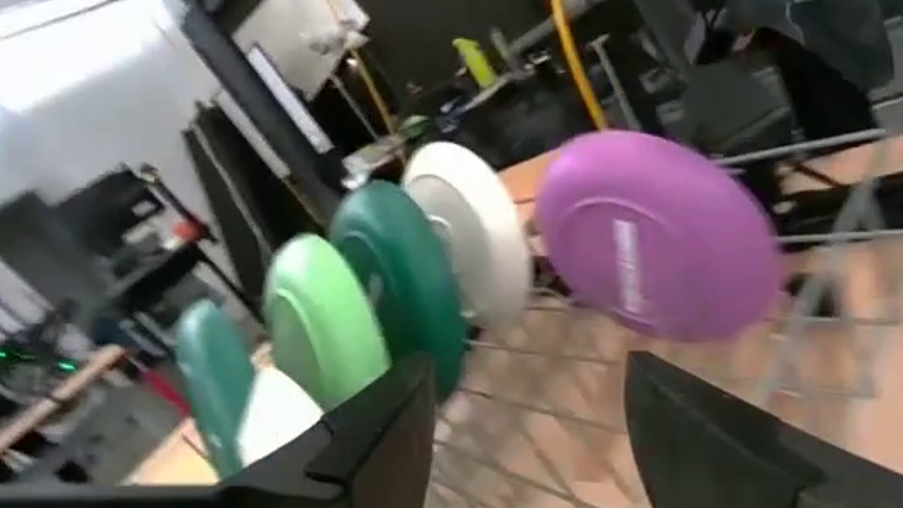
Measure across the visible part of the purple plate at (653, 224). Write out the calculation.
Physical size ≈ 17.6 cm
Edges: (545, 173), (772, 302)
Size in the image = sqrt((772 - 545)^2 + (302 - 173)^2) = 261 px
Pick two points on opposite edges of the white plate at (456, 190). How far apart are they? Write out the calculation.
Physical size ≈ 20.9 cm
Edges: (434, 143), (517, 317)
Size in the image = sqrt((517 - 434)^2 + (317 - 143)^2) = 193 px
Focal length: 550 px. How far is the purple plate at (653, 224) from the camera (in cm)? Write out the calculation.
Depth = focal length * physical size / size in the image = 550 * 17.6 / 261 = 37.1 cm
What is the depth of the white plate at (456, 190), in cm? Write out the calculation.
Depth = focal length * physical size / size in the image = 550 * 20.9 / 193 = 59.6 cm
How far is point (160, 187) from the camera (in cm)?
289.6
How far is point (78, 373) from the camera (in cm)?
284.2
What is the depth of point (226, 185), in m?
3.732
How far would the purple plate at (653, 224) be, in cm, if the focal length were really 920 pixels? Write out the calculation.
Depth = focal length * physical size / size in the image = 920 * 17.6 / 261 = 62.0 cm
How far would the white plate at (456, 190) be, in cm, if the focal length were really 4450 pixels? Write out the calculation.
Depth = focal length * physical size / size in the image = 4450 * 20.9 / 193 = 481.9 cm
